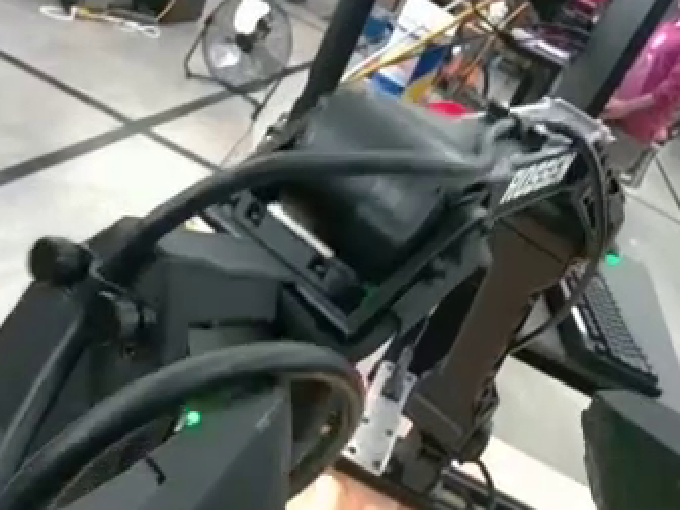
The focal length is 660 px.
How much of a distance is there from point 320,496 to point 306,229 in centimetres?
49.1

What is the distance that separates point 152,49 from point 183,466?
13.935 feet

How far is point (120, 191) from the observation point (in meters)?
2.640

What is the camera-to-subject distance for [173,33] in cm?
432.2

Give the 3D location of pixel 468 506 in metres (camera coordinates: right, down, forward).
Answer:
(0.140, 0.274, 0.690)

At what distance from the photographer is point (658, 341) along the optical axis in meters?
1.060

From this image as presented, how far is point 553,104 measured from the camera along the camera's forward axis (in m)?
0.386

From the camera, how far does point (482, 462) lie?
77.5 cm

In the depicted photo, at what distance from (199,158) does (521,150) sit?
2.918 metres

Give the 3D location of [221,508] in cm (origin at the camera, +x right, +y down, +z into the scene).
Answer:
(-1.2, 2.6, 6.8)

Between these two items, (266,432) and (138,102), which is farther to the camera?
(138,102)

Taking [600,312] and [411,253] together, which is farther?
[600,312]

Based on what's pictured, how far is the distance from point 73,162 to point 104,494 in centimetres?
282.7

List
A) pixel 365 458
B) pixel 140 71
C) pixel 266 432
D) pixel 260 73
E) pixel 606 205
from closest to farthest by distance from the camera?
1. pixel 266 432
2. pixel 606 205
3. pixel 365 458
4. pixel 140 71
5. pixel 260 73

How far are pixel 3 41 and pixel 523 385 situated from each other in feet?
9.525

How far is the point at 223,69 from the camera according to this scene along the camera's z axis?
3.912m

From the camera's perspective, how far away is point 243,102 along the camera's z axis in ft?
12.634

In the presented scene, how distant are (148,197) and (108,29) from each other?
1.773 meters

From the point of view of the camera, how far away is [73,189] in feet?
8.304

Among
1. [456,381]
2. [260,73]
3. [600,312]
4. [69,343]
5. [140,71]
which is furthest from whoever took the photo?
[260,73]

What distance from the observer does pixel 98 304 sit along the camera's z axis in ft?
0.553

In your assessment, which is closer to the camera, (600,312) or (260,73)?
(600,312)

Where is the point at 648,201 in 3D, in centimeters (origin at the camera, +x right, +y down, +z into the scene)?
(255.5, -44.5, 527.4)
